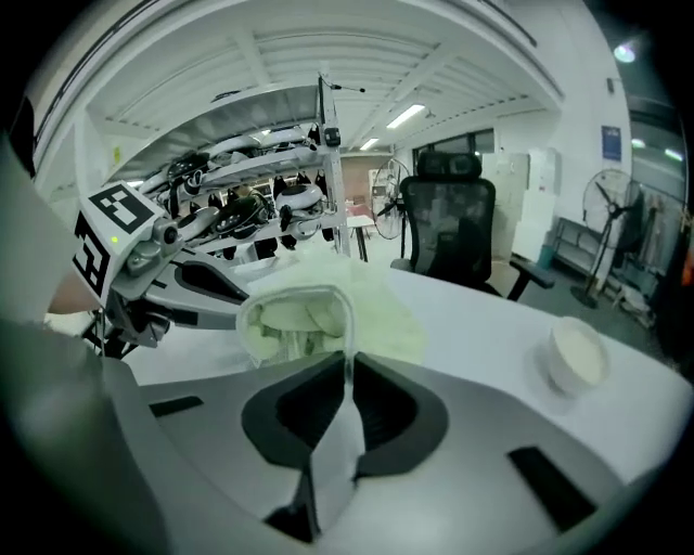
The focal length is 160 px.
For the point at (356, 191) versus the point at (478, 201), closer to the camera is the point at (478, 201).
The camera's distance to the point at (482, 331) comes out to 7.1 inches.
The distance between the lens and the point at (254, 145) is 30.8 inches.
